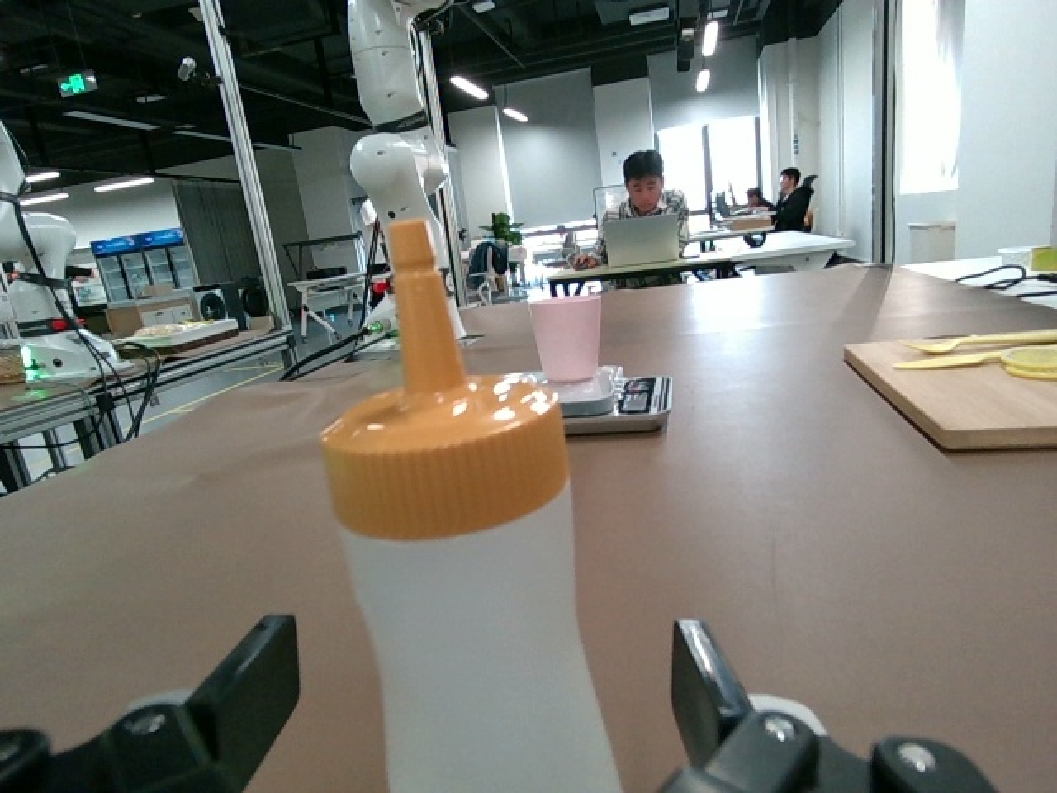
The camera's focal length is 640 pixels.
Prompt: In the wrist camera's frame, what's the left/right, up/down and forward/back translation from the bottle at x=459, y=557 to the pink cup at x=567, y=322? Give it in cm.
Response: right 4.9 cm / up 10.7 cm / forward 51.9 cm

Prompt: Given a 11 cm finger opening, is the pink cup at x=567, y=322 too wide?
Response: no

